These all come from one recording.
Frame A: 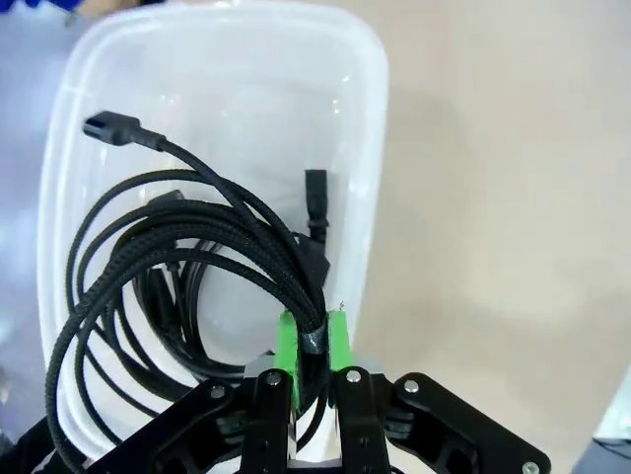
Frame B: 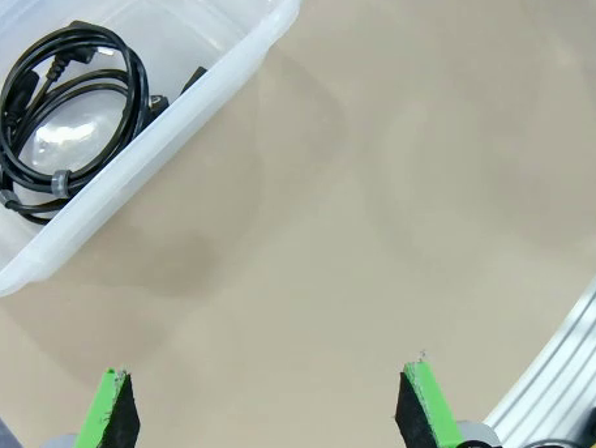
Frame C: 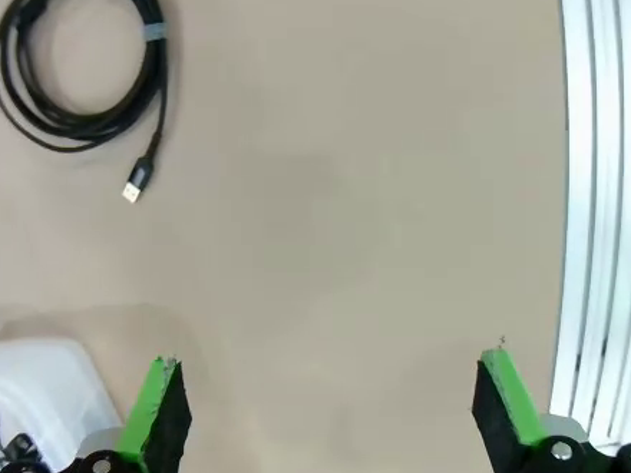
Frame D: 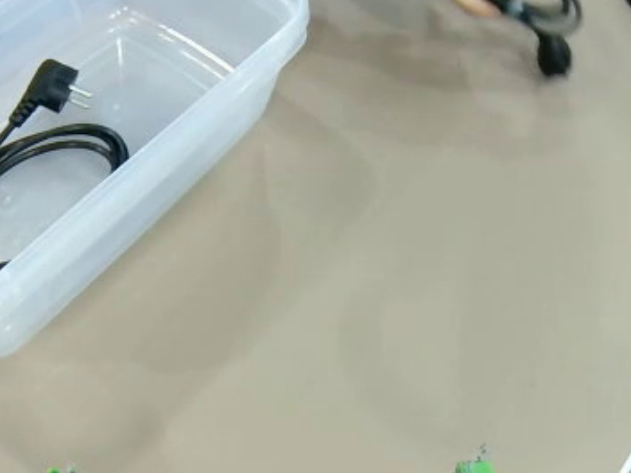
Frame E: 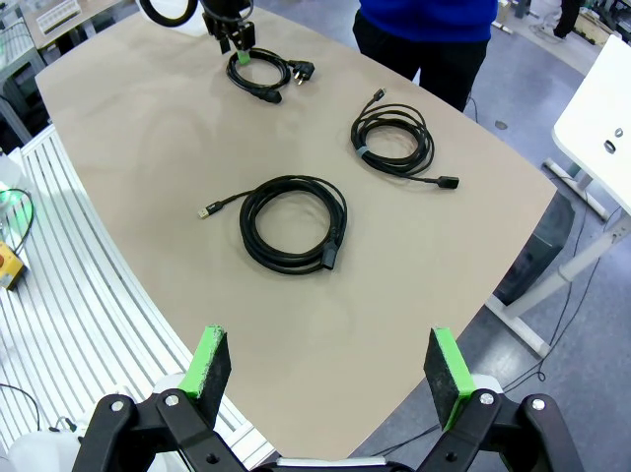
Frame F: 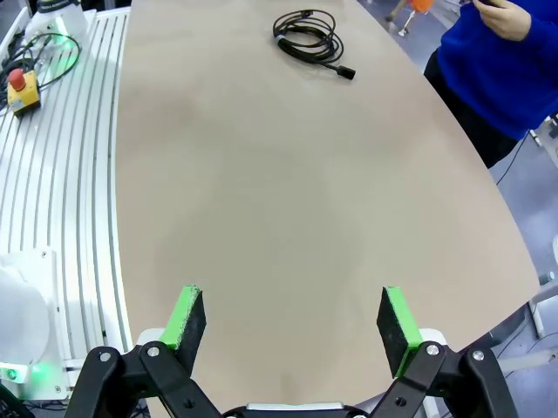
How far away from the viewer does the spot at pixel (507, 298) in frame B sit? I'd say 16.9 inches.
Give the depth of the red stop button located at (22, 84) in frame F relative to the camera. That's 18.7 inches.
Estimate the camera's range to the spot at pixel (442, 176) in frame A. Depth: 10.9 inches.
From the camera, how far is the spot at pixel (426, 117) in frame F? Somewhere near 20.3 inches.
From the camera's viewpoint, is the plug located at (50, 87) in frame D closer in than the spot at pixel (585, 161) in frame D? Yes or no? yes
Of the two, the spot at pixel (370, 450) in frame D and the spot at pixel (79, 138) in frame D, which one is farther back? The spot at pixel (79, 138) in frame D is the farther one.
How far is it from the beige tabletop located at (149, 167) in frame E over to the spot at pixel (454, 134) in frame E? The distance is about 20.4 inches.
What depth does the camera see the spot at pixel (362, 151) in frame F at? Looks like 17.3 inches.
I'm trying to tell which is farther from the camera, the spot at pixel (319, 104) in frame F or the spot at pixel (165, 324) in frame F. The spot at pixel (319, 104) in frame F.
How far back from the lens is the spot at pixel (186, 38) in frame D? 20.6 inches, roughly.
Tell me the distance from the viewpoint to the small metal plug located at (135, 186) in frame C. Somewhere near 14.5 inches.
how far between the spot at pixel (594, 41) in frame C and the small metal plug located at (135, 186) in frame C Estimated: 16.7 inches.
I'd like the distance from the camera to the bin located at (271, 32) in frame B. Roughly 12.6 inches.
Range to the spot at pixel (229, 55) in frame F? Looks like 19.4 inches.
